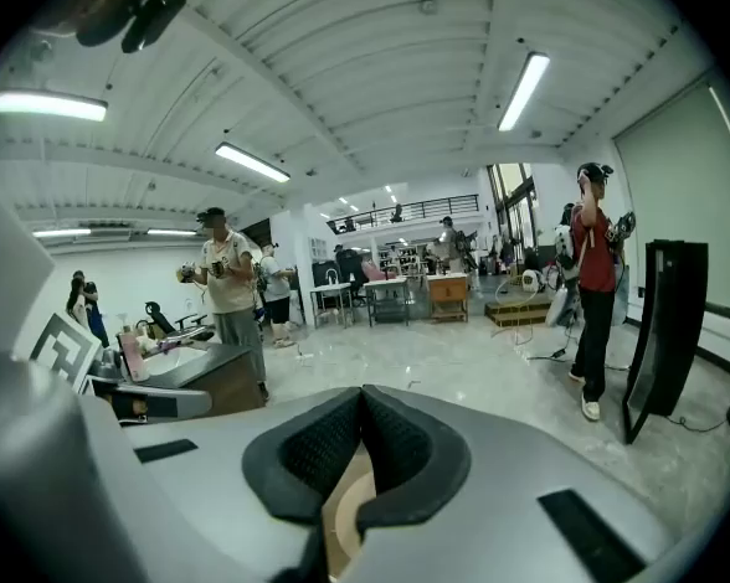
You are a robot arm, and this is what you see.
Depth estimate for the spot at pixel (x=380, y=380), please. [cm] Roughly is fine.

I'd estimate 160 cm.

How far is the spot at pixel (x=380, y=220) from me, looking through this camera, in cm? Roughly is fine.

Maybe 469 cm.

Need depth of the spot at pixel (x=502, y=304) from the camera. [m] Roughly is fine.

Approximately 2.42 m.

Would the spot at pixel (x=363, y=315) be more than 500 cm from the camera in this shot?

no

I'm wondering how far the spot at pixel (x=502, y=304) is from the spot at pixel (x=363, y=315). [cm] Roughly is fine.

239 cm or so.

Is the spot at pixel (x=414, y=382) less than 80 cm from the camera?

no

